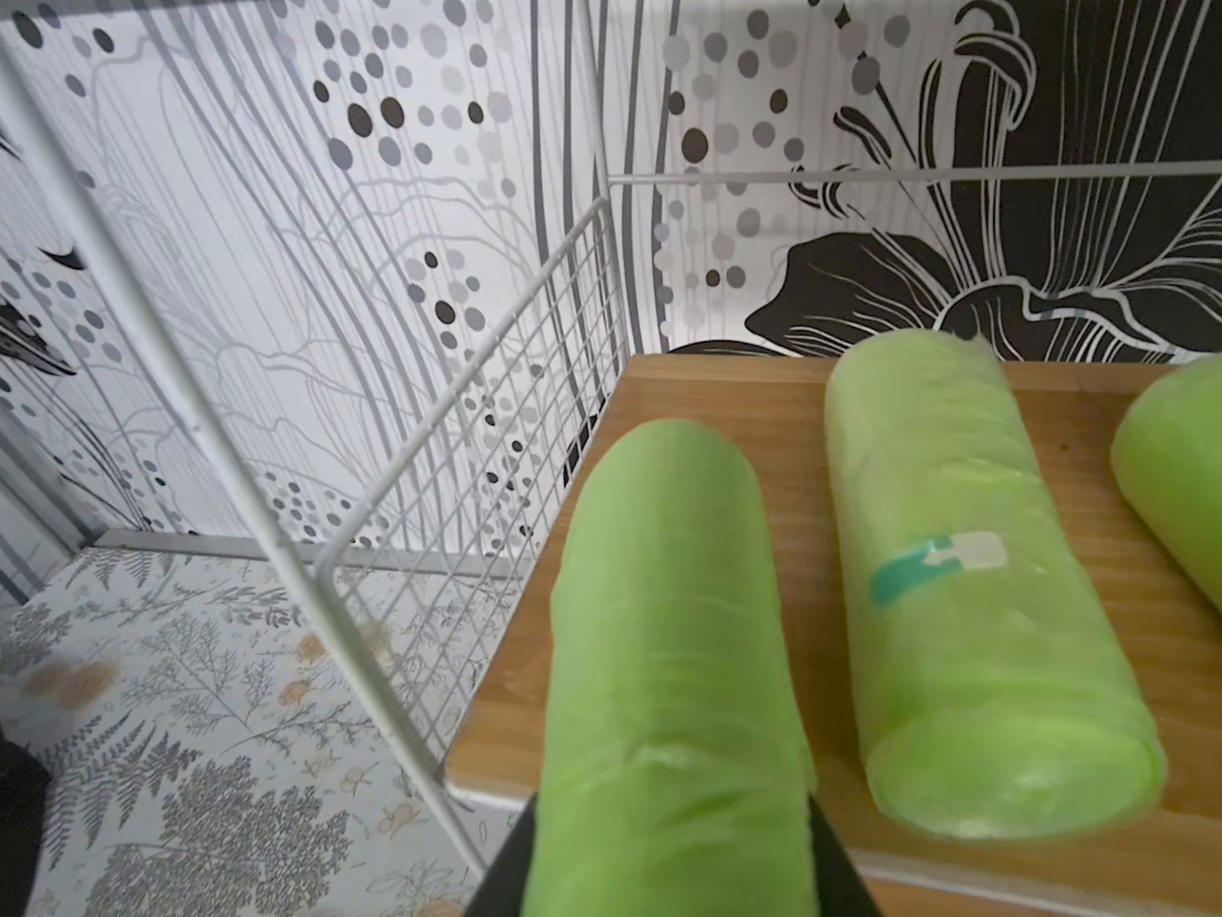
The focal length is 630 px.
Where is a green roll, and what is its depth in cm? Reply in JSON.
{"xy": [1005, 722], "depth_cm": 11.0}
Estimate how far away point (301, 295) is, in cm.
44.3
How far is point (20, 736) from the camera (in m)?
0.462
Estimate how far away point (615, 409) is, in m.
0.268
